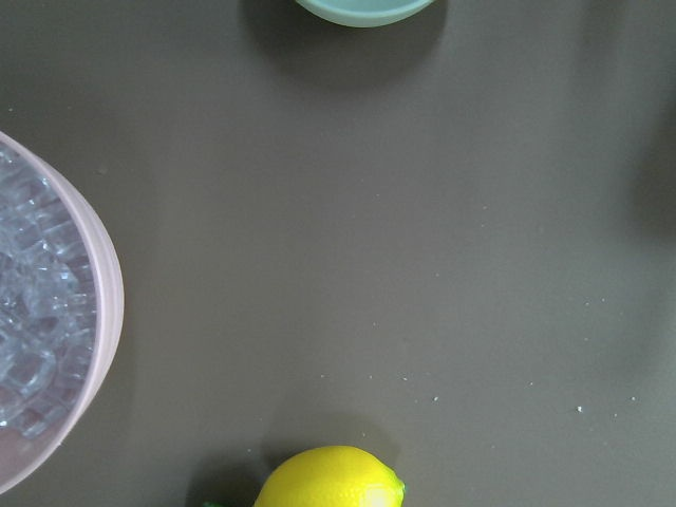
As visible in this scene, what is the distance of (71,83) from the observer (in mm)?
326

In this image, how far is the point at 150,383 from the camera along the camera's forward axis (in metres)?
0.33

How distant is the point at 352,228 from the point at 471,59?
0.455ft

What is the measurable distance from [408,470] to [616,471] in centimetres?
14.4

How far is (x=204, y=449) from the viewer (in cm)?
33.4

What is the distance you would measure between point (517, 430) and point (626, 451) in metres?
0.08

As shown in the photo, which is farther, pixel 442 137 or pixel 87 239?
pixel 442 137

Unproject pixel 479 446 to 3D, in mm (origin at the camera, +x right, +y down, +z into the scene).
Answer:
(96, 133, 334)

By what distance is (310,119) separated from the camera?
328 millimetres

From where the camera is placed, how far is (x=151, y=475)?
1.095 ft

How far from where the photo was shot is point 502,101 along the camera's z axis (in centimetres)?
32.8

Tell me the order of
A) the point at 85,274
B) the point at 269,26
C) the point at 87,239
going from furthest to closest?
the point at 269,26, the point at 85,274, the point at 87,239

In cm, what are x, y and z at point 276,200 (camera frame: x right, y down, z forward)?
(-4.3, -3.5, 32.9)

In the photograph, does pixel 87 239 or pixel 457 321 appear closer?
pixel 87 239

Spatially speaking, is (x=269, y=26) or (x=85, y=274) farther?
(x=269, y=26)

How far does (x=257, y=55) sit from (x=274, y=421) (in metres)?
0.25

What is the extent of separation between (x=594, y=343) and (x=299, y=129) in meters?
0.25

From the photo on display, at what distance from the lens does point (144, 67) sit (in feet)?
1.07

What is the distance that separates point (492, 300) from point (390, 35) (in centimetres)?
19.1

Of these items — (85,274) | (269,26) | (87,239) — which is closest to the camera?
(87,239)

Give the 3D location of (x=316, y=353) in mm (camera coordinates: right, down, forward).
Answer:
(-16, 69, 332)

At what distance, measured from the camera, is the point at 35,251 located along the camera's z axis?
0.26 metres

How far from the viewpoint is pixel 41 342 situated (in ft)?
0.91
